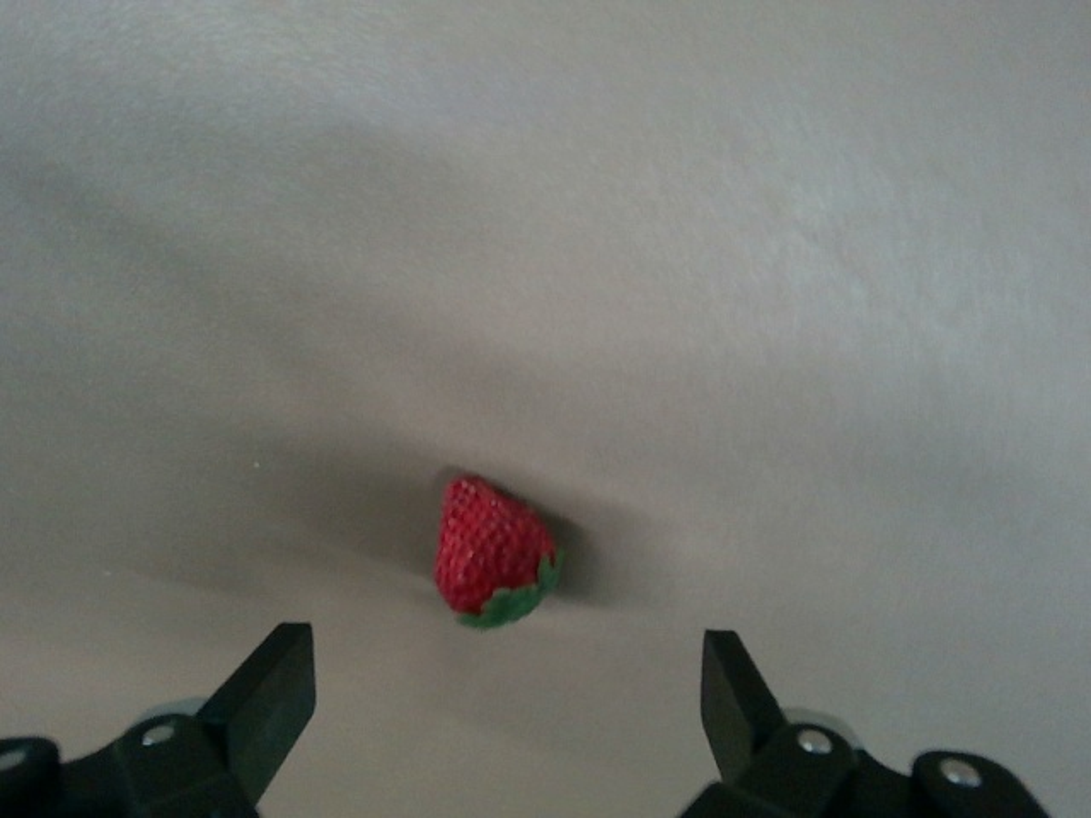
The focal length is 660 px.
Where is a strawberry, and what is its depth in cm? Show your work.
Location: (498, 561)
Edges: (490, 625), (507, 495)
Span in pixels = √((507 − 490)² + (625 − 495)²) = 131 px
True span ≈ 3.1 cm
Distance = focal length × true span ÷ span in pixels = 660 × 3.1 ÷ 131 = 15.6 cm
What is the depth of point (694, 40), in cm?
14.5
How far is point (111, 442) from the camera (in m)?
0.17
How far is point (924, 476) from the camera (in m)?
0.18
